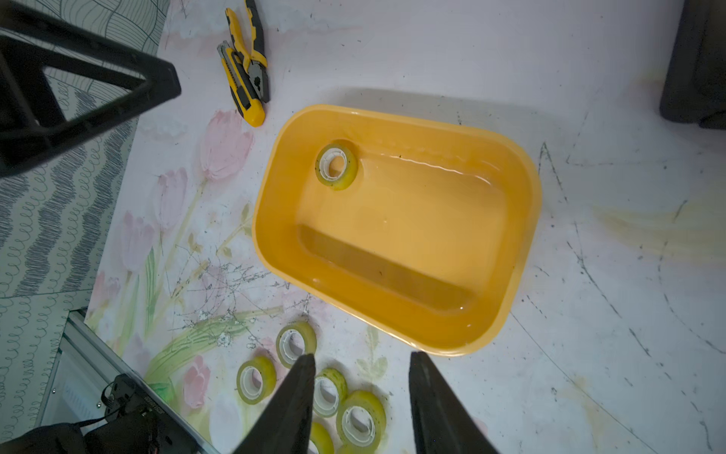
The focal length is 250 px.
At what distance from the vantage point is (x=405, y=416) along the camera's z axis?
25.3 cm

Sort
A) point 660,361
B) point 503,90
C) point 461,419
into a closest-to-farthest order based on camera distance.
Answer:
point 461,419 < point 660,361 < point 503,90

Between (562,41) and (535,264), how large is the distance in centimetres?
19.5

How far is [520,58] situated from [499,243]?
6.70 inches

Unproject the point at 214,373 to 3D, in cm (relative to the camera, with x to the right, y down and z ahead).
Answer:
(-19.9, 19.4, 35.1)

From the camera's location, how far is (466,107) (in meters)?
0.262

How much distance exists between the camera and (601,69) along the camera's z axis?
22.2 cm

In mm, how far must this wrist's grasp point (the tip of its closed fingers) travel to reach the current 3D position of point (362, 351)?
198

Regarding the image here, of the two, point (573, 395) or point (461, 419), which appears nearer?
point (461, 419)

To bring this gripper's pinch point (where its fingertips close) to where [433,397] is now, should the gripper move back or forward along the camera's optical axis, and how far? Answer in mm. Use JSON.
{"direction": "back", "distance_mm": 24}

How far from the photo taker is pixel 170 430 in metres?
0.357

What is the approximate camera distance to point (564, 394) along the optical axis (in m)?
0.208

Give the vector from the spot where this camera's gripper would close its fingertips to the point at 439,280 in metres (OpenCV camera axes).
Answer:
(0.079, 0.002, 0.155)

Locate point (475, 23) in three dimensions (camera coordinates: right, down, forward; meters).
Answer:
(0.124, -0.196, 0.268)

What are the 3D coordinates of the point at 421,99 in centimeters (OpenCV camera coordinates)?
(7.0, -12.7, 28.2)

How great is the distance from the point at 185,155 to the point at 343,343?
38.6 centimetres

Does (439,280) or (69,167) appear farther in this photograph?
(69,167)

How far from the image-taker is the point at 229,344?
347mm

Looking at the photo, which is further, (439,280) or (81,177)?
(81,177)

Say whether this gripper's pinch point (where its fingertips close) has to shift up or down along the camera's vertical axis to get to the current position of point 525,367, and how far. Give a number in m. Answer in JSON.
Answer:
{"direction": "down", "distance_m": 0.066}

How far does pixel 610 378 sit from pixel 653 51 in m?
0.251

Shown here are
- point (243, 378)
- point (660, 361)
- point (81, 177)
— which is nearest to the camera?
point (660, 361)

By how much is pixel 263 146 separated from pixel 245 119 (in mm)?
42

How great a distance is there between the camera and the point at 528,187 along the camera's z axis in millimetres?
183

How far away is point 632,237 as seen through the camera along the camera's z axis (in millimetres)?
203

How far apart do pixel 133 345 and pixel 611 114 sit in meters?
0.684

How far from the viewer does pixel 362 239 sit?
0.287 m
